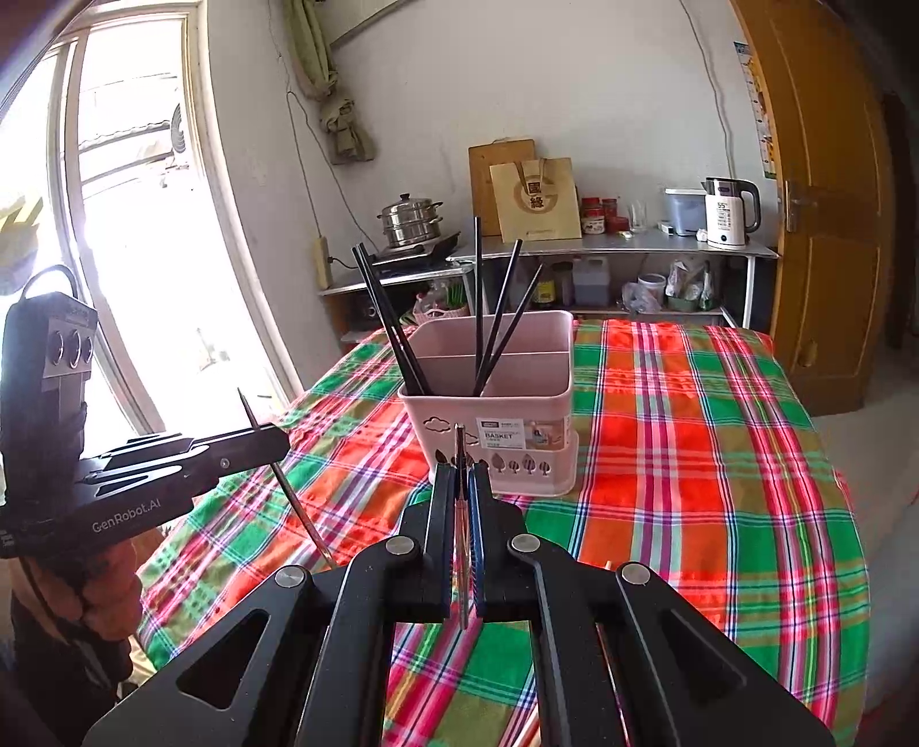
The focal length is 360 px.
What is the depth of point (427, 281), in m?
1.425
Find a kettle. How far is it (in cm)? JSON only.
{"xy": [725, 211], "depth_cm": 76.6}
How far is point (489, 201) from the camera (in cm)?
142.2
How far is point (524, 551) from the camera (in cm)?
7.4
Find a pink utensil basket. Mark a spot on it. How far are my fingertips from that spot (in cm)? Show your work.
Where the fingertips would meet: at (460, 483), depth ≈ 12.9 cm
Pink utensil basket: at (518, 426), depth ≈ 27.6 cm
Forward = object depth − fingertip depth = 27.6 − 12.9 = 14.7 cm
Right of the fingertips ≈ 4.7 cm
Down from the fingertips ≈ -0.4 cm
Straight-line distance = √(forward² + right² + down²) = √(14.7² + 4.7² + (-0.4)²) = 15.4 cm
